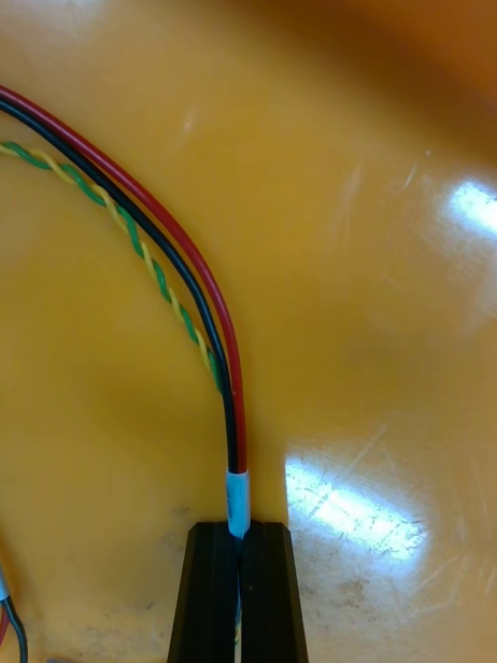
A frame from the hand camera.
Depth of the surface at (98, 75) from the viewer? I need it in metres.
0.06 m.

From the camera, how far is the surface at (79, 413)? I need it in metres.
0.09 m.

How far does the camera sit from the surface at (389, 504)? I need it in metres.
0.10 m.

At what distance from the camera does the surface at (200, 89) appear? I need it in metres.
0.06 m.

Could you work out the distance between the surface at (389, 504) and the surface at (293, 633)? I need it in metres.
0.04 m.

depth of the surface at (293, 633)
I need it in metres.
0.08 m.

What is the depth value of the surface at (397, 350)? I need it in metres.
0.08 m.

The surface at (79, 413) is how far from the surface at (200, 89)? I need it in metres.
0.06 m.

